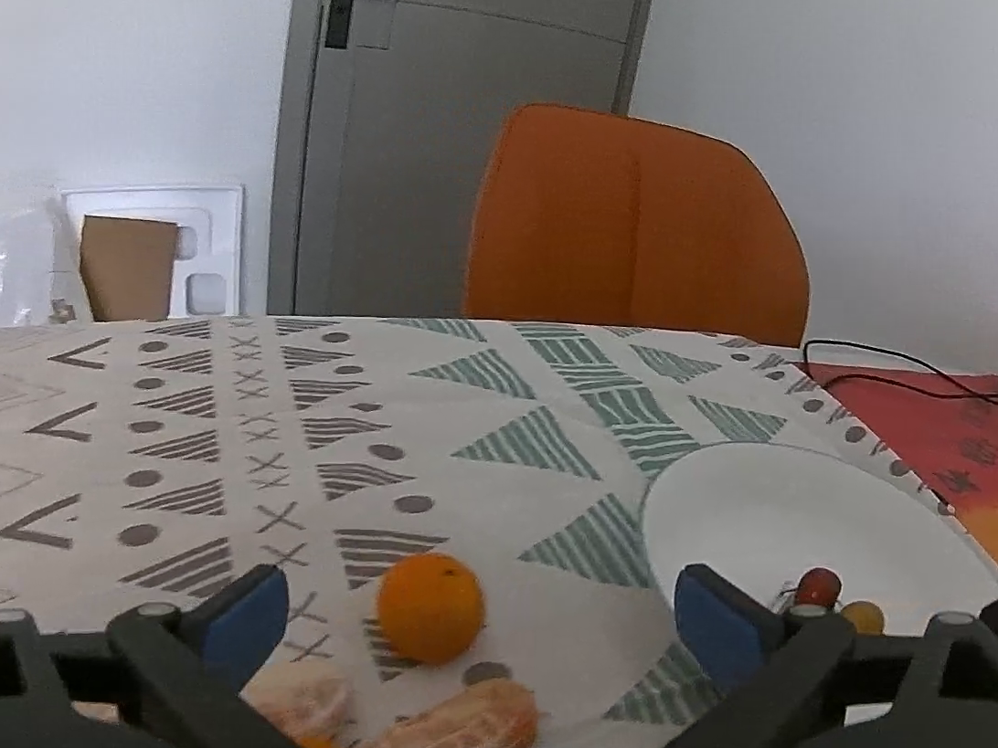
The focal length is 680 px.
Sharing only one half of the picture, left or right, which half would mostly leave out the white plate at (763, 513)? Left
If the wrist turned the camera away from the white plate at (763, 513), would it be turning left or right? Left
